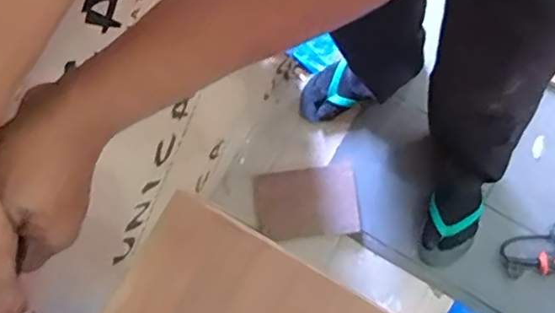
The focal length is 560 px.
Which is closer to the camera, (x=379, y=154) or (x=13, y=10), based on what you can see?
(x=13, y=10)

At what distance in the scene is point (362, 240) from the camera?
1167 millimetres

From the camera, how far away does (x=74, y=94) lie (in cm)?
33.8

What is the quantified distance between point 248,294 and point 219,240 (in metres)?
0.039

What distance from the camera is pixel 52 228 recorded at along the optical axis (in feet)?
1.161

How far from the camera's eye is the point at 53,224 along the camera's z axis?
35.3cm

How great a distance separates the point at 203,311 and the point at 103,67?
0.543 feet

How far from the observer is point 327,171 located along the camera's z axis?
3.975 ft

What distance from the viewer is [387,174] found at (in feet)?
3.883

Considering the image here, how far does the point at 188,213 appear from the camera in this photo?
1.235 feet

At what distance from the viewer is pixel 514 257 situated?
1.146m

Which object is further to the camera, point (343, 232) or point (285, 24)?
point (343, 232)

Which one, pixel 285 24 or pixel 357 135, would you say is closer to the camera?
pixel 285 24

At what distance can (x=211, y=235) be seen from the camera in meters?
0.368

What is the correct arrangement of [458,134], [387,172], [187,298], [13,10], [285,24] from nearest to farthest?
1. [13,10]
2. [285,24]
3. [187,298]
4. [458,134]
5. [387,172]

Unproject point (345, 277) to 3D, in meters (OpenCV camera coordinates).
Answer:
(0.140, 0.249, 1.155)

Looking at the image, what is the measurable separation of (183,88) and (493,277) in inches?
39.46

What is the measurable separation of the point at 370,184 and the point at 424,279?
0.226 m

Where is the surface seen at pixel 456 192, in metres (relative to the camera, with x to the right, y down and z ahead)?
(0.360, 0.073, 1.136)

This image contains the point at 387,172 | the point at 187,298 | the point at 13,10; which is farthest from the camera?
the point at 387,172

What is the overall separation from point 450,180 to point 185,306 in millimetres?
885

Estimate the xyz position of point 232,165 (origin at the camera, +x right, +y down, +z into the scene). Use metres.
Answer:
(-0.099, 0.020, 1.230)

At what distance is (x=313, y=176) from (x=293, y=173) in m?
0.045
